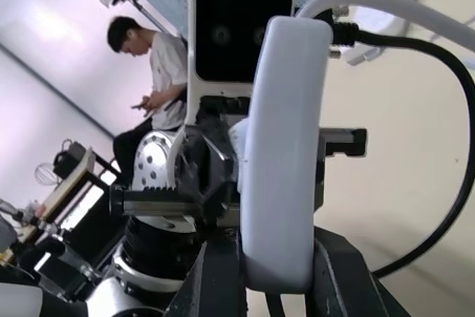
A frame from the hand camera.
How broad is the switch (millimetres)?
14mm
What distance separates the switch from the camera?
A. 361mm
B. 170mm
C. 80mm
C
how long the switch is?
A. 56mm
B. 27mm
A
